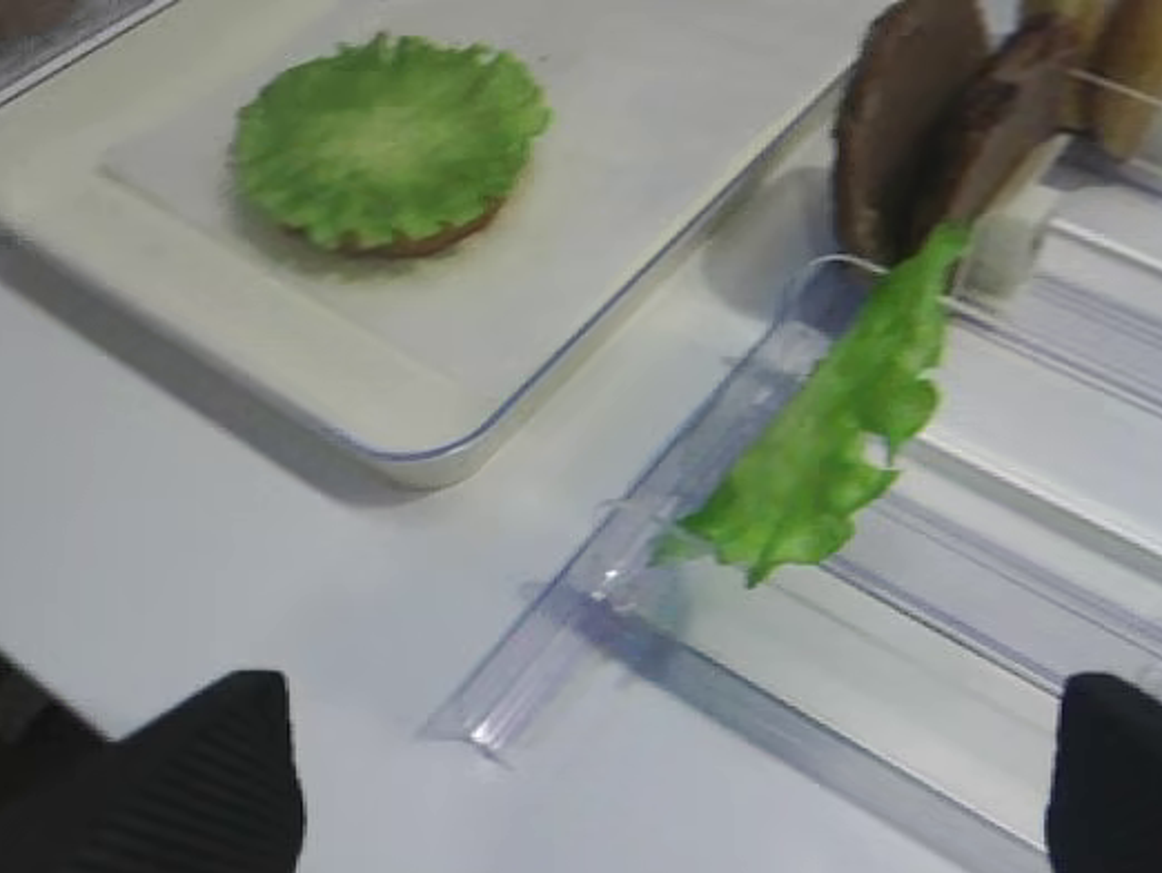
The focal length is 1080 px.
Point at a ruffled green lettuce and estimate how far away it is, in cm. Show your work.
Pixel: (392, 139)
Edge pixels: (238, 184), (544, 94)
Span in the image = √((544 − 238)² + (184 − 94)²) = 319 px
Actual span ≈ 11.6 cm
Depth = focal length × actual span / span in the image = 1080 × 11.6 / 319 = 39.3 cm
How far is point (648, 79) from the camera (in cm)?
45.6
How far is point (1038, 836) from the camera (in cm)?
28.2
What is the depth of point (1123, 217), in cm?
41.6
